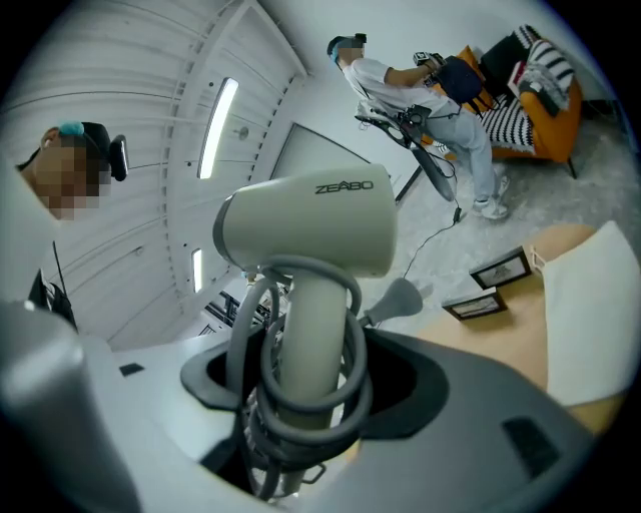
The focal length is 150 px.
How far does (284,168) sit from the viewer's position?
2.862 metres

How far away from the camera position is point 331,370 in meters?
0.072

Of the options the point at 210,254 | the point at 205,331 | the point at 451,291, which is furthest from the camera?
the point at 205,331

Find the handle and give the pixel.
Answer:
(301, 332)

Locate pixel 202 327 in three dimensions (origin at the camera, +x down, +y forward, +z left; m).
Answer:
(3.503, 5.976, 5.352)

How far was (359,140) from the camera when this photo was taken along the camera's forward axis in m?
2.173

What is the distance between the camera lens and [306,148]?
257.2cm

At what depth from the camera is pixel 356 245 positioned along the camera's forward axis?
0.261 ft

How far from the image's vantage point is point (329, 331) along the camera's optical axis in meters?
0.076

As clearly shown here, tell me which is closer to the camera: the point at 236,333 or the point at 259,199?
the point at 236,333

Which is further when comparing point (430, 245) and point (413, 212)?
point (413, 212)

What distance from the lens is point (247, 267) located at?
104 millimetres

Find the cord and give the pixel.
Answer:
(351, 301)

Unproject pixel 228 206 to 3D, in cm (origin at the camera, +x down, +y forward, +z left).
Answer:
(-3.6, 9.9, 6.1)

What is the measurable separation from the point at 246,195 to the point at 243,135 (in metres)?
2.253

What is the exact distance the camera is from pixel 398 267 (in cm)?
154.2

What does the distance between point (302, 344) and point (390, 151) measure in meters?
3.023

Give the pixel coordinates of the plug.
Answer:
(402, 297)

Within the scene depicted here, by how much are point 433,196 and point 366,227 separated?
84.27 inches

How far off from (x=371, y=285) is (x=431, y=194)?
141.1 cm
